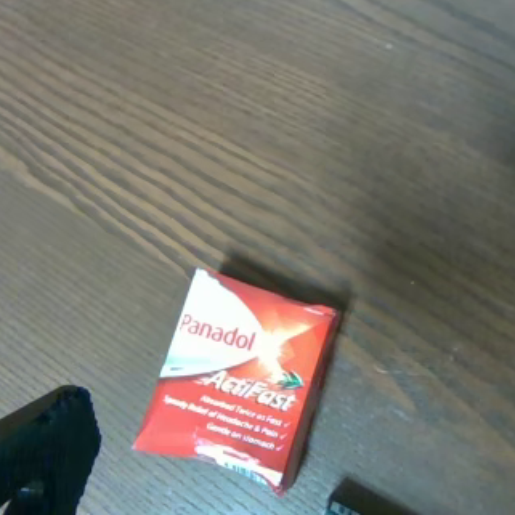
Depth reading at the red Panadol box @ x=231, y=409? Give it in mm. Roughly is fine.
226 mm

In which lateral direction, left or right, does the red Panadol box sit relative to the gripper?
left

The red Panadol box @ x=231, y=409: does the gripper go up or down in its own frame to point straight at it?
down

